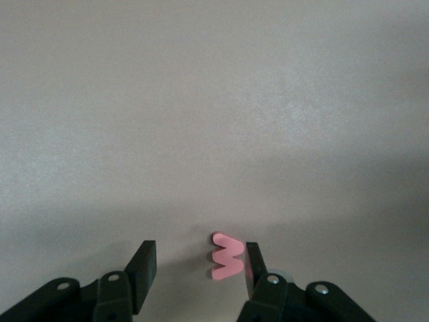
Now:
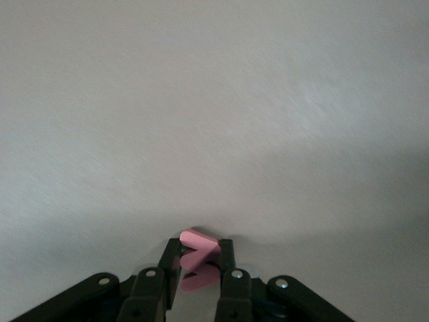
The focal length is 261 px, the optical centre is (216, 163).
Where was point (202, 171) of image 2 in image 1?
[205, 167]
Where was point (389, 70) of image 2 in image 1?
[358, 99]
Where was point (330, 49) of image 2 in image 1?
[315, 78]
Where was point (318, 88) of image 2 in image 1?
[302, 108]
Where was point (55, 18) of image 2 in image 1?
[89, 27]
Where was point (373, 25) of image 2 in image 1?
[348, 61]
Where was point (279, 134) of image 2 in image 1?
[269, 142]
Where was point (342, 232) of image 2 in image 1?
[311, 223]
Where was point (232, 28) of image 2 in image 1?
[238, 52]
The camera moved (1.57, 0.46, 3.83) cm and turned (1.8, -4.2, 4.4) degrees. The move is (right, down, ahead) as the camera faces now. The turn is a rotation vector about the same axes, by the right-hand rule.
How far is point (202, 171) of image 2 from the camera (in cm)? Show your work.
Match in image 1: (205, 167)
Lens distortion: small
With the camera's turn undone = (205, 167) rotated by (-1.8, 4.2, -4.4) degrees = (225, 175)
Parallax in x = 225 - 202 = 23 px
Pixels from centre = 225 - 216 = 9 px
Depth = (focal length * move right - pixels from centre * move ahead) / parallax = (261 * 1.57 - 9 * 3.83) / 23 = (409.77 - 34.47) / 23 = 375.3 / 23 = 16.3 cm
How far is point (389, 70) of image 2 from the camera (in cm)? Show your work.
Match in image 1: (358, 99)
Lens distortion: small
With the camera's turn undone = (358, 99) rotated by (-1.8, 4.2, -4.4) degrees = (377, 93)
Parallax in y = 93 - 70 = 23 px
Pixels from centre = 93 - 163 = -70 px
Depth = (focal length * move down - pixels from centre * move ahead) / parallax = (261 * 0.46 - (-70) * 3.83) / 23 = (120.06 - (-268.1)) / 23 = 388.16 / 23 = 16.9 cm
